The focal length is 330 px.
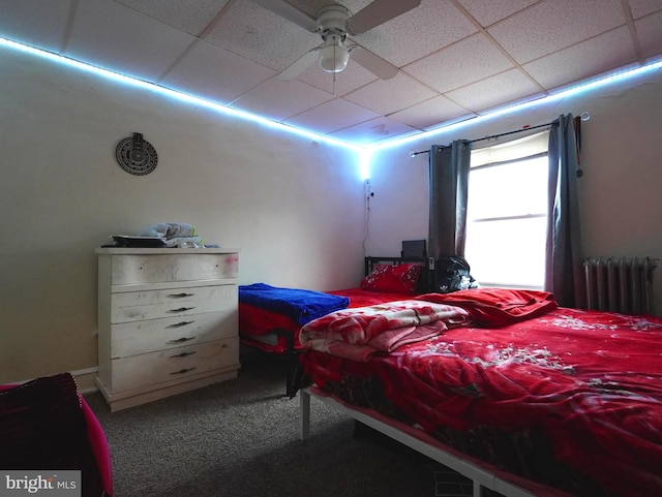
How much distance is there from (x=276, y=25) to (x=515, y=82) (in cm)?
187

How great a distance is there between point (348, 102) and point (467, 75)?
0.96 m

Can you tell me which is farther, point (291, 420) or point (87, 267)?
point (87, 267)

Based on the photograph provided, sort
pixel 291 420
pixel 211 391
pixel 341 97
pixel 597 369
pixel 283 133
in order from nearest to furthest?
pixel 597 369
pixel 291 420
pixel 211 391
pixel 341 97
pixel 283 133

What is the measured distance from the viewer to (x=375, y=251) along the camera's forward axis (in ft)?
13.5

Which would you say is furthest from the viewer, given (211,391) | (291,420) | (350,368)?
(211,391)

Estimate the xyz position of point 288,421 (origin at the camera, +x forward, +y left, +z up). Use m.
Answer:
(1.84, 0.24, -0.96)

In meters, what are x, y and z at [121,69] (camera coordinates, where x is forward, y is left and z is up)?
(2.36, 1.49, 1.28)

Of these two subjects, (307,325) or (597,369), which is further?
(307,325)

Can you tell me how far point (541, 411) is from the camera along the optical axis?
0.86 metres

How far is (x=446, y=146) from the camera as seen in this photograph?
342 centimetres

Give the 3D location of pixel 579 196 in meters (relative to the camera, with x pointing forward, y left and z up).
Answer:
(2.69, -2.03, 0.42)

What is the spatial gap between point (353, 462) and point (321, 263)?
2407 millimetres

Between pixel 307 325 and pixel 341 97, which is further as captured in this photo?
pixel 341 97

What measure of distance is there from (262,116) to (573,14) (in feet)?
7.91

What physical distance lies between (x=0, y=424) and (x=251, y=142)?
2.81 meters

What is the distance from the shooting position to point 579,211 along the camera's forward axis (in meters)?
2.66

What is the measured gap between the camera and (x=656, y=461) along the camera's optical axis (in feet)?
2.26

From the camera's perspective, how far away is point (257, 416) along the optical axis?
189cm

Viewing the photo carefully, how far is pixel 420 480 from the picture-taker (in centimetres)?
133

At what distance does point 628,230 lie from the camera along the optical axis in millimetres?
2477

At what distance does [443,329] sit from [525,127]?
2322mm

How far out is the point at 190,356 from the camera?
88.1 inches
